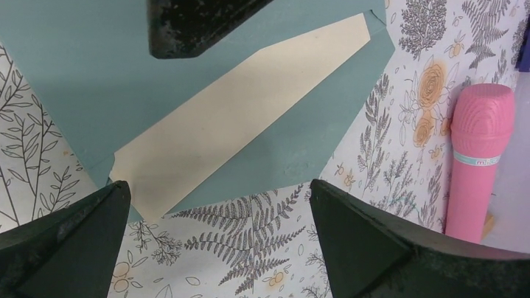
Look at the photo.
Question: What's the approach-axis offset to the envelope from the fingertips?
Answer: 0.034 metres more.

Question: The envelope - right of the hand or not?
Answer: No.

